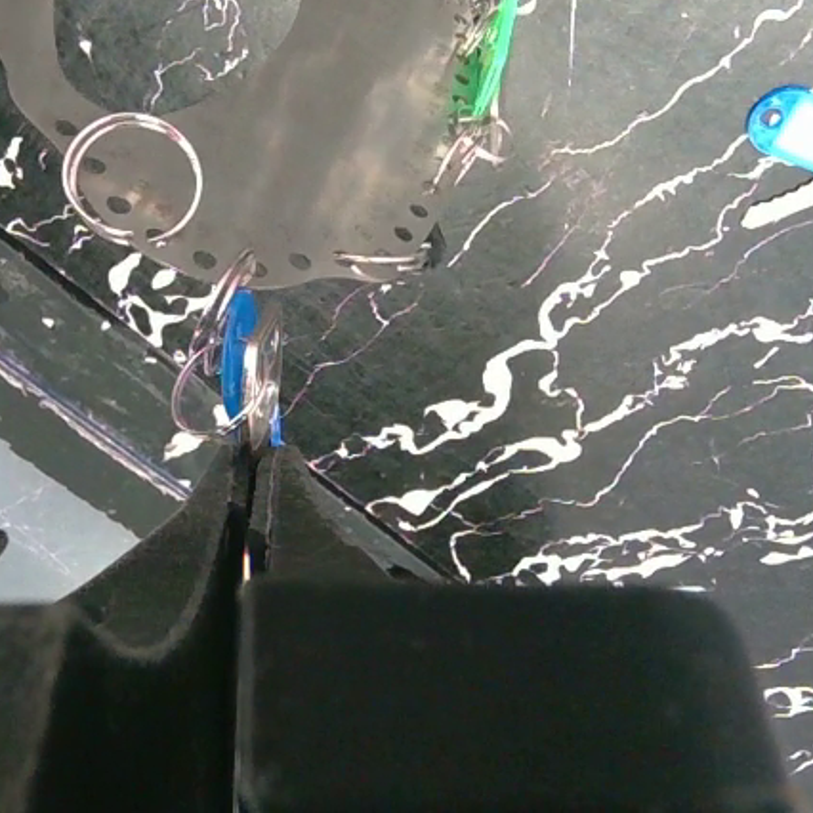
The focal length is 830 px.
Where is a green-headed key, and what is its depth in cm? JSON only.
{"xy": [487, 58], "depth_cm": 27.2}
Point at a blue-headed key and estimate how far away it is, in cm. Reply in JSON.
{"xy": [239, 340], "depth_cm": 12.8}
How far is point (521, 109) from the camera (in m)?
0.280
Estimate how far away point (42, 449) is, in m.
0.448
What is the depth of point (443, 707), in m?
0.031
